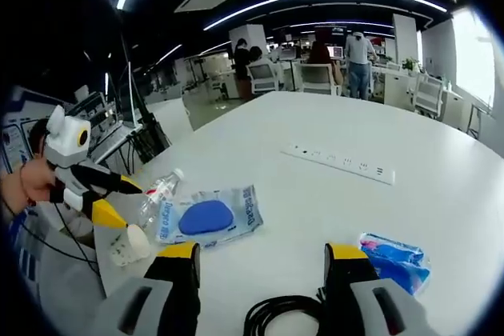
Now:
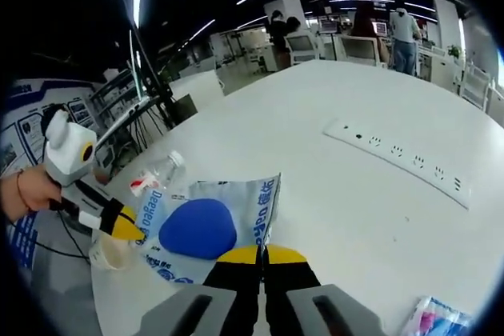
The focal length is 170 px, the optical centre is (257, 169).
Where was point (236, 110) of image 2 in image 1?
[214, 138]
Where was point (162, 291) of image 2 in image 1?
hidden
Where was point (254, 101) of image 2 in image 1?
[227, 131]
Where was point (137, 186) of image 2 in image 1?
[152, 194]
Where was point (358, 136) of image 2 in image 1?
[305, 152]
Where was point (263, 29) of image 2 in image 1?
[225, 54]
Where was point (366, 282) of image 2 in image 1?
[318, 226]
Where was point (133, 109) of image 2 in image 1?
[129, 133]
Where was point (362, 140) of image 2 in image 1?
[307, 154]
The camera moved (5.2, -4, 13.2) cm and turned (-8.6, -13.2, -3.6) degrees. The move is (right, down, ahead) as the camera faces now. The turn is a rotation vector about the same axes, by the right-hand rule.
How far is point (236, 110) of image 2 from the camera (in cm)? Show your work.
Match in image 1: (214, 138)
Lens distortion: small
With the camera's turn undone = (214, 138) rotated by (8.6, 13.2, 3.6) degrees = (256, 110)
Shift in x = 256 - 236 = 20 px
Pixels from centre = 256 - 257 = -1 px
Depth = (focal length × move right - pixels from centre × move ahead) / shift = (170 × 5.2 - (-1) × 13.2) / 20 = (884 - (-13.2)) / 20 = 897.2 / 20 = 44.9 cm
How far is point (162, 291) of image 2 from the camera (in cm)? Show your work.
Match in image 1: hidden, so can't triangulate
Depth ≈ 14.5 cm
